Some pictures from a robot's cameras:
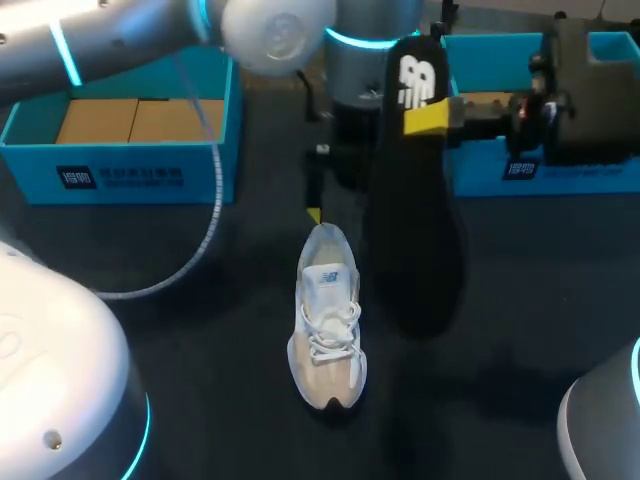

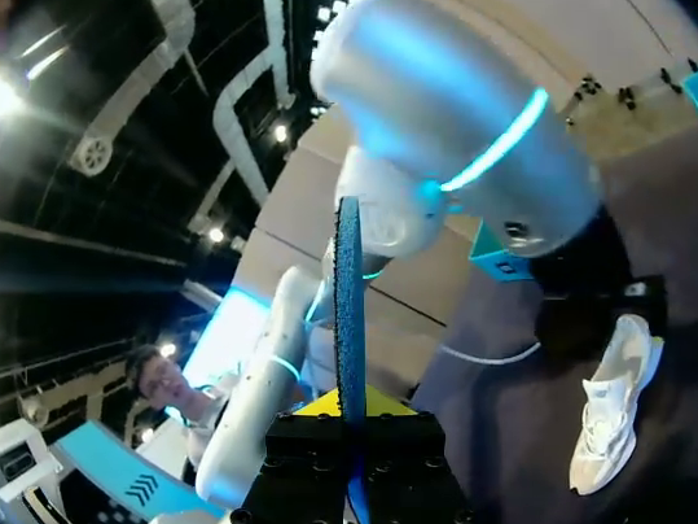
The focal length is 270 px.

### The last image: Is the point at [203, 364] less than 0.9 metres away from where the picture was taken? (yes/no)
no

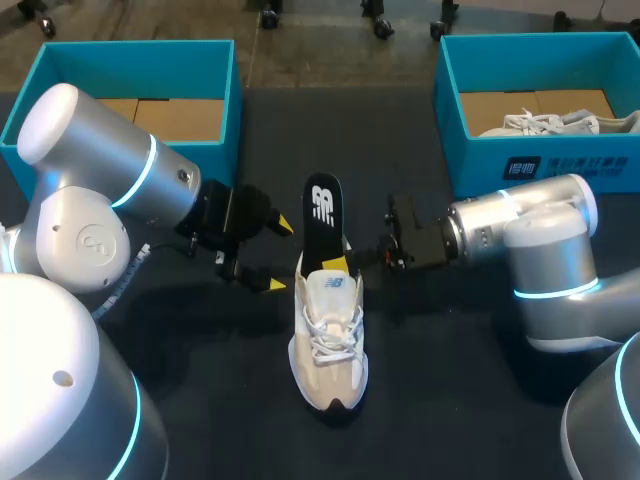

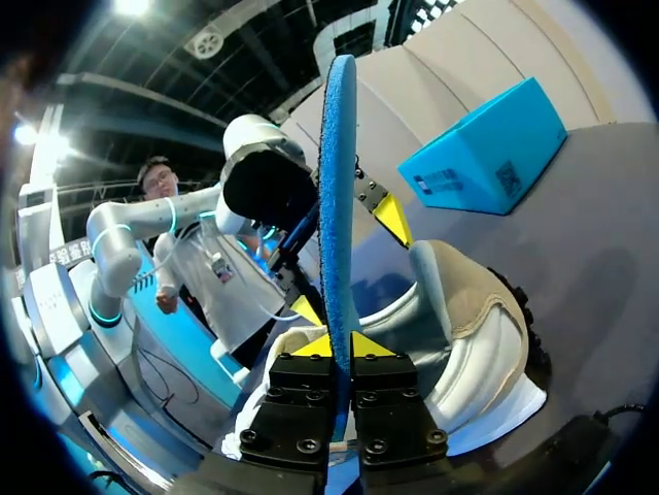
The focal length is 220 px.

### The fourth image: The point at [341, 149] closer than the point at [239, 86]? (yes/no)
yes

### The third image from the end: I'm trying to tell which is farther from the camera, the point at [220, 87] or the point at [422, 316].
the point at [220, 87]

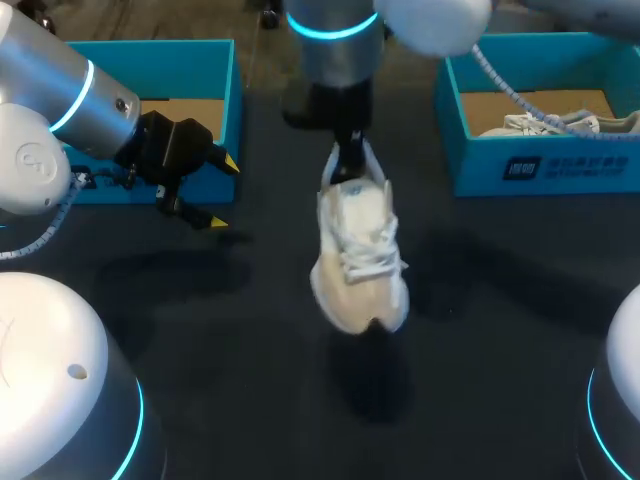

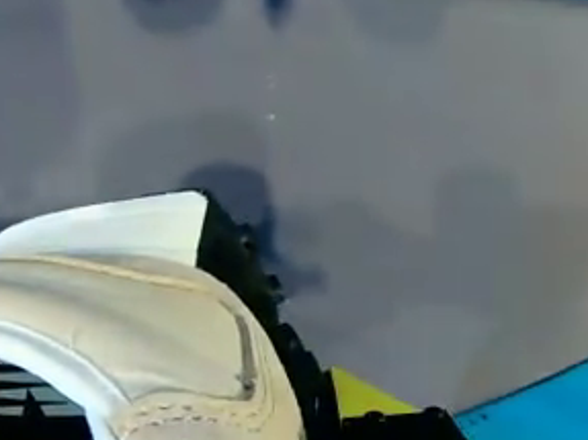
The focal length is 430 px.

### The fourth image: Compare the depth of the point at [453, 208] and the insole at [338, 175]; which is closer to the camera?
the insole at [338, 175]

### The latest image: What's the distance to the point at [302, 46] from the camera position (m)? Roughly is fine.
0.3 metres

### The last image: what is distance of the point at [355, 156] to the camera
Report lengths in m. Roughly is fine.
0.3 metres

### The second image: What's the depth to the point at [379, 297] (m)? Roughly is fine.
2.0 metres

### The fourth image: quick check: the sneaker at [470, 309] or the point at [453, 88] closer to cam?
the sneaker at [470, 309]

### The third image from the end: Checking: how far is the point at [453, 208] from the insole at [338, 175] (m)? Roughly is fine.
0.4 metres

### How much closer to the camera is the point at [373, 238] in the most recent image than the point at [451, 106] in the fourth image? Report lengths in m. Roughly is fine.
1.2 metres

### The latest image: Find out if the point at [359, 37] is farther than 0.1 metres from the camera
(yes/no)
yes

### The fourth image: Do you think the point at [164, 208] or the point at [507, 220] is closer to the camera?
the point at [507, 220]

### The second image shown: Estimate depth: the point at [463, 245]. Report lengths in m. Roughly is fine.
2.0 metres

